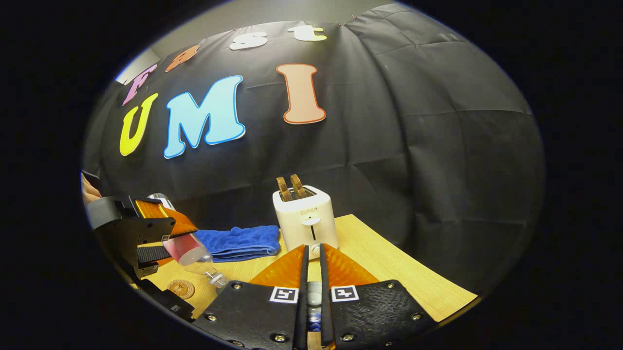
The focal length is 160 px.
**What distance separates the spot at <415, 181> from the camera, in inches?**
16.5 in

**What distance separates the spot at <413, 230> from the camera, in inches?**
17.0 in

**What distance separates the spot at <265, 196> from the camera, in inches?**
19.8 in

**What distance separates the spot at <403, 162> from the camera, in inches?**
17.7 in

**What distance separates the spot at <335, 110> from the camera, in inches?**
21.4 in

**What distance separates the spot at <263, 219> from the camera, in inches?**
20.1 in

